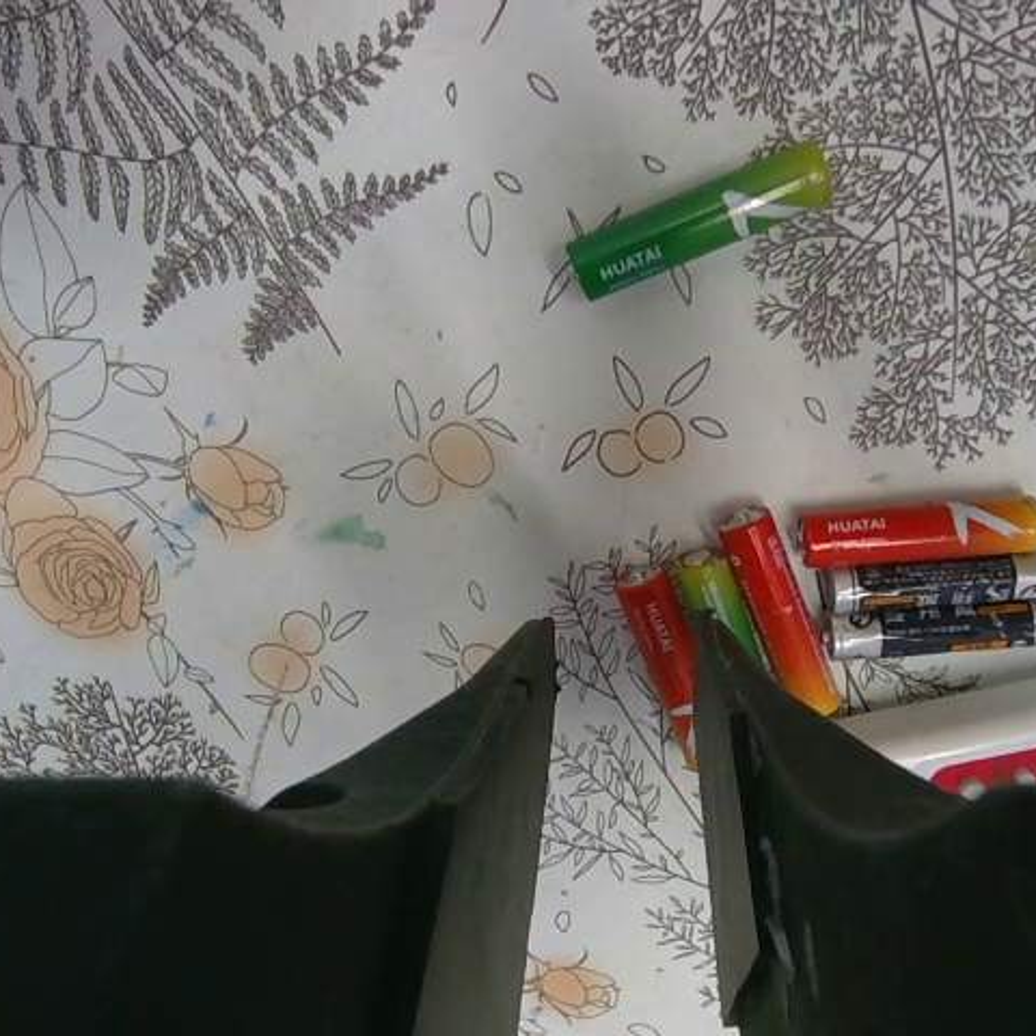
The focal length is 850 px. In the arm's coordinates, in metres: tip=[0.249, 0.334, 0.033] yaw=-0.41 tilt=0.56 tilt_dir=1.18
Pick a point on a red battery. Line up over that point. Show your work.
Red battery: pixel (646, 592)
Going straight down, the gripper lands at: (624, 615)
Offset right in the picture ≈ 0.003 m
Offset up in the picture ≈ 0.005 m
Picture right, in the arm's axes = (cos(yaw), sin(yaw)) = (cos(-0.41), sin(-0.41)) = (0.917, -0.399)
Picture up, in the arm's axes = (-sin(yaw), cos(yaw)) = (0.399, 0.917)
Move = offset right * picture right + offset up * picture up = 0.003 * (0.917, -0.399) + 0.005 * (0.399, 0.917) = (0.005, 0.003) m
New position = tip + move = (0.249, 0.334) + (0.005, 0.003) = (0.254, 0.337) m
Distance to move = sqrt(0.005^2 + 0.003^2) = 0.006 m
Lined up before the move (within 0.02 m)? 0.006 < 0.02, so yes
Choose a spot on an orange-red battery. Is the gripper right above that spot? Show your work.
Orange-red battery: pixel (752, 544)
Going straight down, the gripper lands at: (624, 615)
Offset right in the picture ≈ 0.022 m
Offset up in the picture ≈ 0.014 m
Picture right, in the arm's axes = (cos(yaw), sin(yaw)) = (cos(-0.41), sin(-0.41)) = (0.917, -0.399)
Picture up, in the arm's axes = (-sin(yaw), cos(yaw)) = (0.399, 0.917)
Move = offset right * picture right + offset up * picture up = 0.022 * (0.917, -0.399) + 0.014 * (0.399, 0.917) = (0.026, 0.004) m
New position = tip + move = (0.249, 0.334) + (0.026, 0.004) = (0.275, 0.338) m
Distance to move = sqrt(0.026^2 + 0.004^2) = 0.026 m
Lined up (within 0.02 m)? 0.026 >= 0.02, so no
